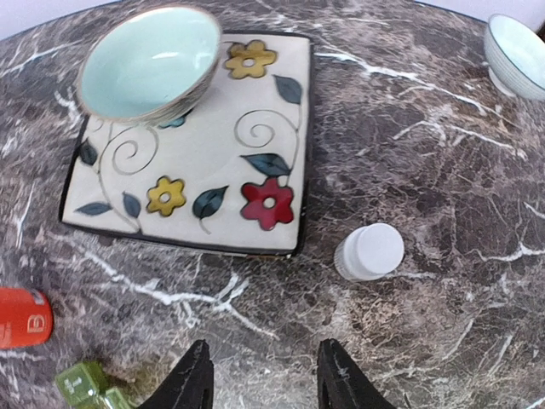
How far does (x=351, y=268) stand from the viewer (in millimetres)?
166

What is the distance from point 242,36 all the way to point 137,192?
181mm

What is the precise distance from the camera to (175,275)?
212mm

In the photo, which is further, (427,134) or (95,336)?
(427,134)

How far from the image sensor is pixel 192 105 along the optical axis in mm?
198

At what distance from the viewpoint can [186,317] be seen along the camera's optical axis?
0.203 meters

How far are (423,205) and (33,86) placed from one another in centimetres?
47.9

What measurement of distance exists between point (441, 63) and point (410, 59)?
0.130 ft

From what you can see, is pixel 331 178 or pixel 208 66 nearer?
pixel 208 66

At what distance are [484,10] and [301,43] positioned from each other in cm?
32.7

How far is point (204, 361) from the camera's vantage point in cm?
8.6

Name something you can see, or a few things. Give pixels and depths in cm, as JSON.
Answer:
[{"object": "tile", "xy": [256, 112], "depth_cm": 23.5}, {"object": "bowl", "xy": [149, 62], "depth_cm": 22.2}, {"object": "white bottle", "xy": [368, 252], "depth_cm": 15.0}]

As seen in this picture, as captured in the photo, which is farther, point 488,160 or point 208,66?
point 488,160

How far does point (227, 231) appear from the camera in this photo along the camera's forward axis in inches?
8.02

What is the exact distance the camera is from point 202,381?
0.081 m

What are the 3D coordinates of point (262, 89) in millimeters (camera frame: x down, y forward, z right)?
(-100, 241, -2)

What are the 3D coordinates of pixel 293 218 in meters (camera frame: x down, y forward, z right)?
(0.009, 0.201, 0.020)

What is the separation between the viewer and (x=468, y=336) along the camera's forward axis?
0.182 metres
